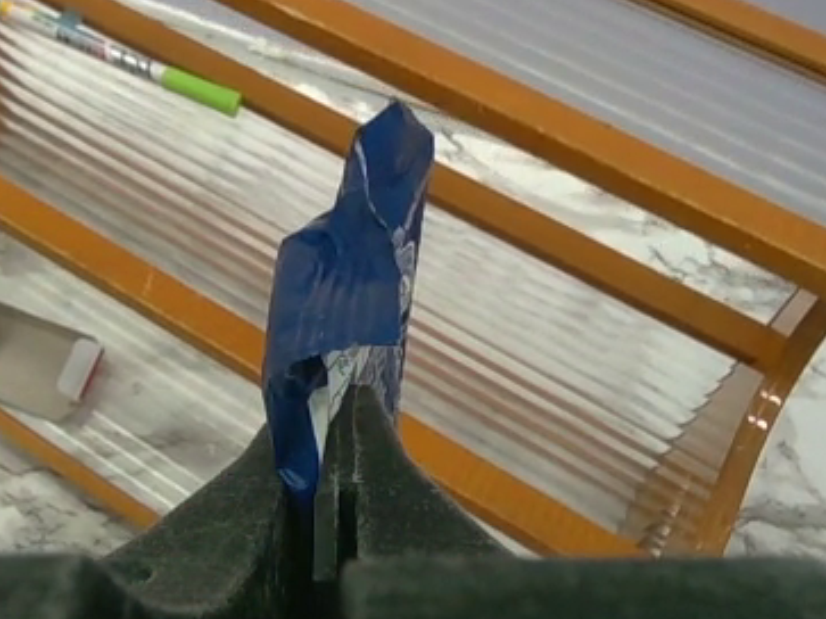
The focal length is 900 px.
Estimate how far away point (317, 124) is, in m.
0.435
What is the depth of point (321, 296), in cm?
13.3
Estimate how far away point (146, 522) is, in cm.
44.6
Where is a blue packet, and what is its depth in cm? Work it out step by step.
Location: (349, 267)
Opposite edges: (271, 293), (409, 312)
Span in pixels = sqrt((409 - 271)^2 + (312 - 293)^2) = 139 px
Actual span: about 2.3 cm
Distance from the camera = focal length * actual span / span in pixels = 900 * 2.3 / 139 = 14.9 cm
